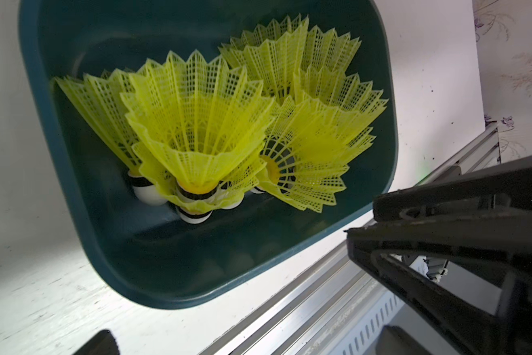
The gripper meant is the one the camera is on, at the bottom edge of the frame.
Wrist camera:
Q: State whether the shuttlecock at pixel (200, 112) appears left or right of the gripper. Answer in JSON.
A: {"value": "left"}
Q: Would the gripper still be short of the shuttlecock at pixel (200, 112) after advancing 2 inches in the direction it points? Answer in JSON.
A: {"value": true}
